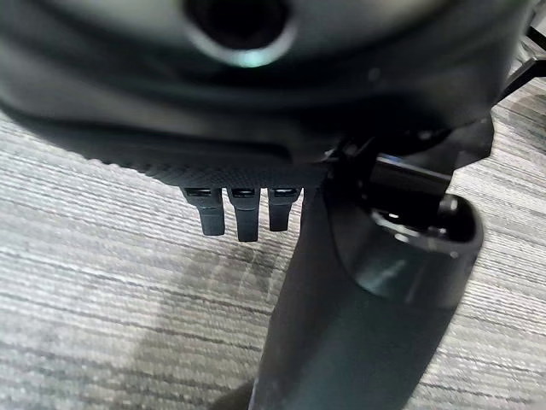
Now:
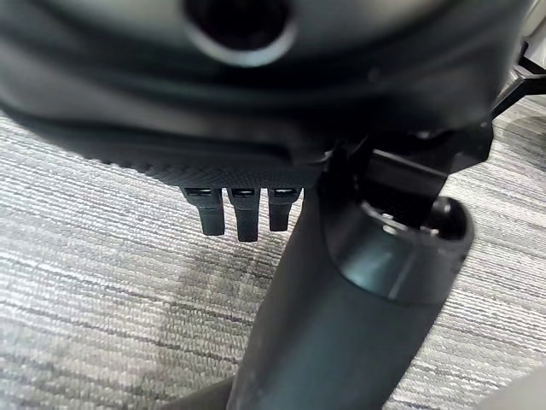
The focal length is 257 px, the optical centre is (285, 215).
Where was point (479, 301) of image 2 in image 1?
[485, 289]
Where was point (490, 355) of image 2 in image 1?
[493, 339]
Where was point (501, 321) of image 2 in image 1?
[503, 307]
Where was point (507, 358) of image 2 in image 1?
[508, 340]
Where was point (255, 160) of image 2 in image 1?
on the gripper
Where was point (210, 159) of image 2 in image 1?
on the gripper
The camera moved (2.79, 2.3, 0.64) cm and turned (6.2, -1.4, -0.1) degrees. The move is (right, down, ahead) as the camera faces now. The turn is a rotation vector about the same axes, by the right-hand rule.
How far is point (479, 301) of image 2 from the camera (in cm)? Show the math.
Match in image 1: (485, 289)
Lens distortion: small
With the camera's turn undone = (485, 289) rotated by (-6.2, 1.4, 0.1) degrees = (503, 322)
Parallax in x = 503 − 479 = 24 px
Pixels from centre = 503 − 285 = 218 px
Depth = (focal length × move right − pixels from centre × move ahead) ÷ parallax = (257 × 2.79 − 218 × 0.64) ÷ 24 = (717.03 − 139.52) ÷ 24 = 577.51 ÷ 24 = 24.1 cm
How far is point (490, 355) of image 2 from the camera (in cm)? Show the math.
Match in image 1: (493, 339)
Lens distortion: small
With the camera's turn undone = (493, 339) rotated by (-6.2, 1.4, 0.1) degrees = (517, 379)
Parallax in x = 517 − 490 = 27 px
Pixels from centre = 517 − 285 = 232 px
Depth = (focal length × move right − pixels from centre × move ahead) ÷ parallax = (257 × 2.79 − 232 × 0.64) ÷ 27 = (717.03 − 148.48) ÷ 27 = 568.55 ÷ 27 = 21.1 cm
